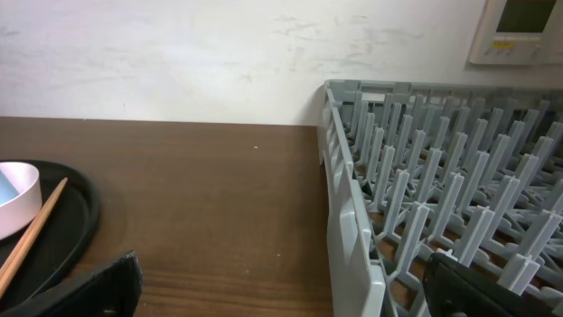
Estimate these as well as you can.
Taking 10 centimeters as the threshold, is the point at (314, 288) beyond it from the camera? Yep
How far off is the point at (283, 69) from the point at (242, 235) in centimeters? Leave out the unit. 35.2
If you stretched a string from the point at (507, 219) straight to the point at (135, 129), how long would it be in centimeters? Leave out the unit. 63.5
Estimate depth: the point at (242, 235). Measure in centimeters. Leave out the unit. 34.2
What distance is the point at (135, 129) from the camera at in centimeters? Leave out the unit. 59.2
